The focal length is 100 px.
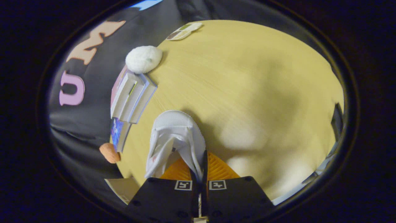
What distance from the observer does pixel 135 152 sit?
29.4 cm

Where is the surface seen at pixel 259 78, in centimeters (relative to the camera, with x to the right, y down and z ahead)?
(10.6, -7.6, 14.9)

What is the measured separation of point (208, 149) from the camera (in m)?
0.170

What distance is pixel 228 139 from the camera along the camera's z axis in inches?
6.26

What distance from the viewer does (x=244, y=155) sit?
0.142 metres

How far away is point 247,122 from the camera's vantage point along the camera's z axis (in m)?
0.151

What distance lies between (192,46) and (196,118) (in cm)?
26.2

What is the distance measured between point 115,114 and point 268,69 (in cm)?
42.7

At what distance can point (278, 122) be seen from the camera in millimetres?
126

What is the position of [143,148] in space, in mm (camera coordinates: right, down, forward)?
(-178, 119, 269)

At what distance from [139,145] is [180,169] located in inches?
10.46

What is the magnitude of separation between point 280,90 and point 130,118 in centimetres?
40.6

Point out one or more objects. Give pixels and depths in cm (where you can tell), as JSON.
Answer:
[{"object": "small card", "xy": [183, 31]}, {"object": "white mesh shoe", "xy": [173, 136]}, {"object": "fluffy white ball", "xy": [143, 58], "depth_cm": 23.3}, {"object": "wooden table", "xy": [247, 78], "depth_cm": 16.0}]

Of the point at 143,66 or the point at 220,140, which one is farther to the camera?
the point at 143,66

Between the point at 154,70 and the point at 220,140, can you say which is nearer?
the point at 220,140

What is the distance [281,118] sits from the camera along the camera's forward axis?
4.90 inches

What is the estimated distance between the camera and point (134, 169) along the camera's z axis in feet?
0.966

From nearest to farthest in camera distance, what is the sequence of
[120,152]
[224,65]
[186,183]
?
[186,183] → [224,65] → [120,152]
